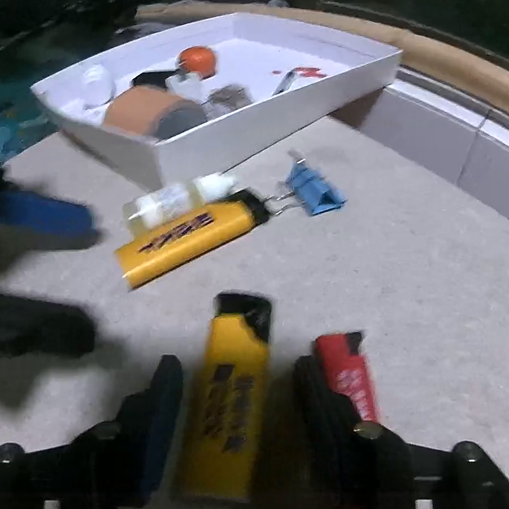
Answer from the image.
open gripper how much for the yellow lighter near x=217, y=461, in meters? The yellow lighter near x=217, y=461: about 0.023 meters.
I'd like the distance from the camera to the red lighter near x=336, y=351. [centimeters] 11.2 centimeters, roughly.
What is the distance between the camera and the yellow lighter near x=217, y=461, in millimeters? I'd say 91 millimeters.
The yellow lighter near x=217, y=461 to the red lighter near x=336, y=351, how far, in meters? Straight line: 0.053 meters.
